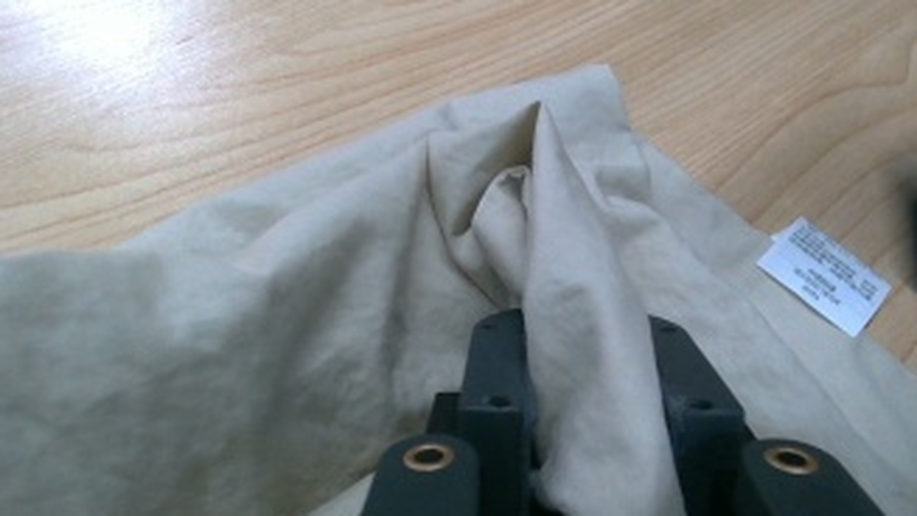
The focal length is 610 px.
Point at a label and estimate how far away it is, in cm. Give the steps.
Pixel: (825, 273)
Edges: (773, 236), (874, 315)
Apparent size = sqrt((874 - 773)**2 + (315 - 236)**2) = 128 px
Real size ~ 2.9 cm
Distance = focal length * real size / apparent size = 610 * 2.9 / 128 = 13.8 cm
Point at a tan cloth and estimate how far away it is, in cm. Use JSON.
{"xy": [214, 360], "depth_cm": 8.6}
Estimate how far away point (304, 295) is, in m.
0.093
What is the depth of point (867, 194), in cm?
15.8
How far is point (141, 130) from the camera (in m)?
0.138
